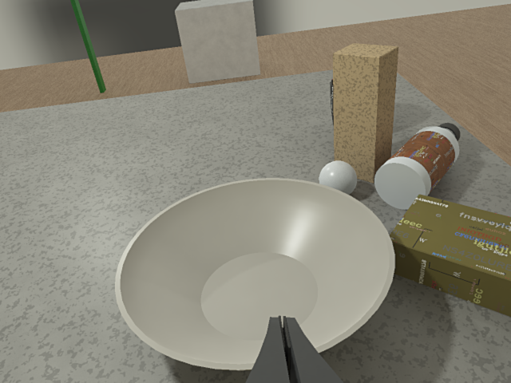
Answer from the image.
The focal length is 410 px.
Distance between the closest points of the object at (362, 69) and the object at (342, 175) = 0.022 meters
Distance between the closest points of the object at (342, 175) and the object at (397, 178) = 0.020 meters
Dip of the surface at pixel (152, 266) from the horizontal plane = 43°
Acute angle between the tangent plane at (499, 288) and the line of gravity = 0°
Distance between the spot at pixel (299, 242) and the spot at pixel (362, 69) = 0.196 meters
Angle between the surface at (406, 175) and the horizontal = 90°
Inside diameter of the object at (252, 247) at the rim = 0.211 meters
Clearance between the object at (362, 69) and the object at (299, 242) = 0.109 meters
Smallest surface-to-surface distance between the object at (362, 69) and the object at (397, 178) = 0.016 meters
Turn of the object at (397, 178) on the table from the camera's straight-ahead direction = 44°
